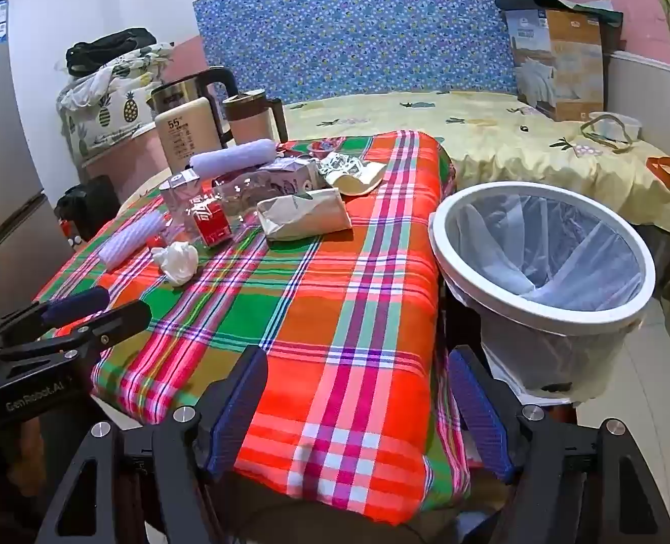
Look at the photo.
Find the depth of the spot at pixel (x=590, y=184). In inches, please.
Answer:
~21.3 in.
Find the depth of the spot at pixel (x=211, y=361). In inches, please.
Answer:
~8.1 in.
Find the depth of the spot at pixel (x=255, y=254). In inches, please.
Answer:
~12.0 in.
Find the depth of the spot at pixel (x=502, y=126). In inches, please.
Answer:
~31.8 in.
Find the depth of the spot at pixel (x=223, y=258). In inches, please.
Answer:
~12.2 in.
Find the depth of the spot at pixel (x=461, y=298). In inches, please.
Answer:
~9.2 in.
